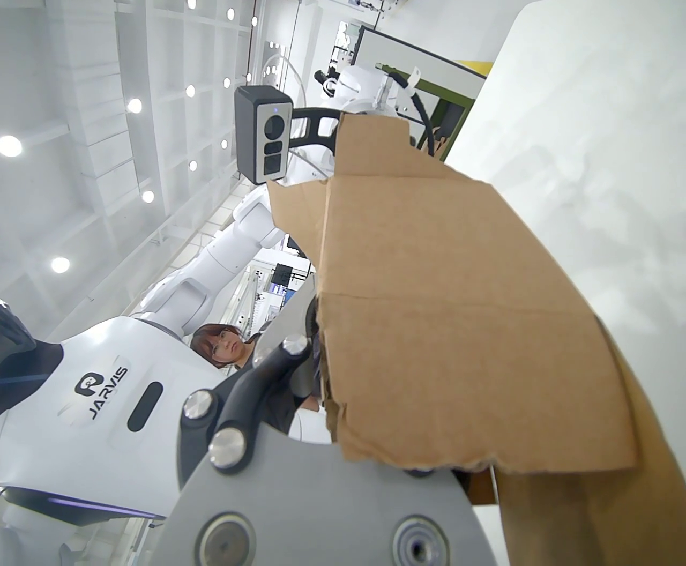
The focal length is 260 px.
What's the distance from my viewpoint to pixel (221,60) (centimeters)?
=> Approximately 544.7cm.
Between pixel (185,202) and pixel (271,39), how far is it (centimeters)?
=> Approximately 451.9cm.
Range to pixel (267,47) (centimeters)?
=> Approximately 607.2cm.
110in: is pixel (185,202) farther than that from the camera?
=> Yes.
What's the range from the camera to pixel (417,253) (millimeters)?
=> Approximately 79mm.
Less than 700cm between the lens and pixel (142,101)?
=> Yes.
